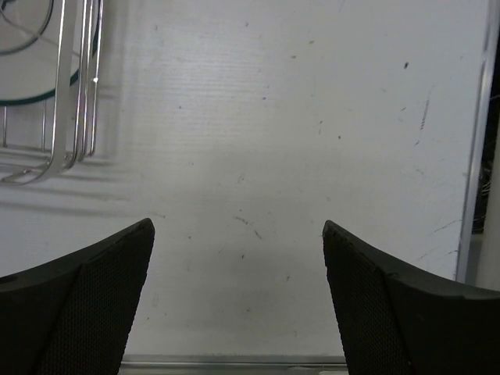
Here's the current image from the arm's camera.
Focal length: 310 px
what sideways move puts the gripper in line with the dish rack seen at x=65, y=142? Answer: Left 16cm
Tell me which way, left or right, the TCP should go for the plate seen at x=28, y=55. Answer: Left
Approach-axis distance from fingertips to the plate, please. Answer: About 18cm
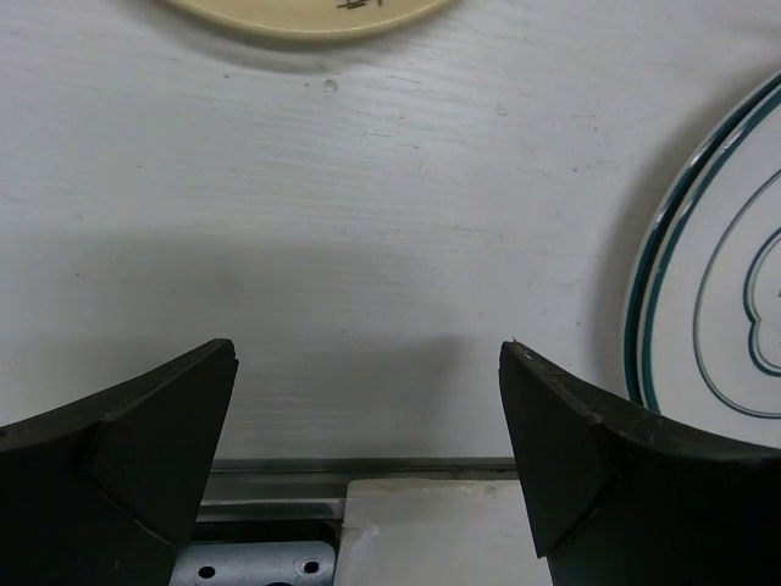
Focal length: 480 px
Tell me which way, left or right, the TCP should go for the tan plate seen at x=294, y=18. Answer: Left
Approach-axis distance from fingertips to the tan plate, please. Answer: About 5cm
